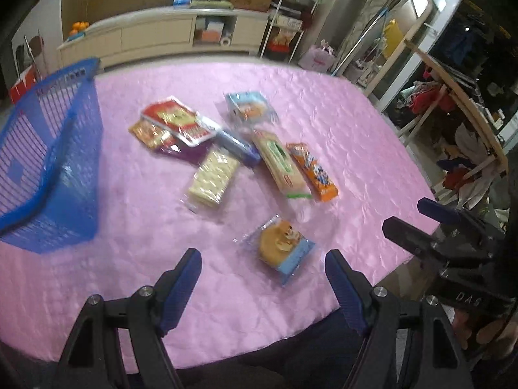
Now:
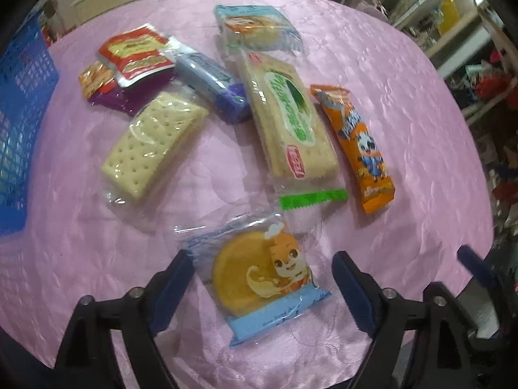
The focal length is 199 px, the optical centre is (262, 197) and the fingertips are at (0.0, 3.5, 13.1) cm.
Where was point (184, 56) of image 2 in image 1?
[221, 131]
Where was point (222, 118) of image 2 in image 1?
[246, 164]
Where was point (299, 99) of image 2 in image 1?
[282, 152]
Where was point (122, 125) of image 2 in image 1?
[188, 168]
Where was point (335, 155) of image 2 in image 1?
[303, 177]
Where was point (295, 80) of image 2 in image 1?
[278, 142]
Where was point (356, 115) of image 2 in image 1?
[311, 156]
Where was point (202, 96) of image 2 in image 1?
[233, 153]
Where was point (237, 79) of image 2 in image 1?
[252, 144]
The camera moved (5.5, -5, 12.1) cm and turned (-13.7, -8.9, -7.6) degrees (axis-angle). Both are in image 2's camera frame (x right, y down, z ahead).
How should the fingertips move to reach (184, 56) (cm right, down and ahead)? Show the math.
Match in image 1: (221, 131)
Lens distortion: too large to triangulate
Depth ≈ 11.1 cm
Right of the camera ≈ -5.7 cm
Down from the camera ≈ -10.3 cm
From the fingertips = (right, down, depth) - fingertips = (-5.7, -10.3, 11.1) - (0.0, 3.5, 13.1) = (-5.7, -13.8, -2.0) cm
Between the fingers? no
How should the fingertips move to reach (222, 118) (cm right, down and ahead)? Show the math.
Match in image 1: (246, 164)
Lens distortion: small
Without the rotation = (246, 164) rotated by (13.7, 8.9, 7.6) degrees = (285, 112)
Disparity in x = 285 - 222 = 63 px
Pixels from centre = 285 - 262 = 23 px
Depth = (focal length · move right - pixels from centre · move ahead) / disparity = (199 · 5.5 - 23 · 12.1) / 63 = (1094.5 - 278.3) / 63 = 816.2 / 63 = 13.0 cm
Right of the camera ≈ -2.8 cm
Down from the camera ≈ -5.5 cm
From the fingertips = (right, down, depth) - fingertips = (-2.8, -5.5, 13.0) - (0.0, 3.5, 13.1) = (-2.8, -9.0, -0.1) cm
Between the fingers? no
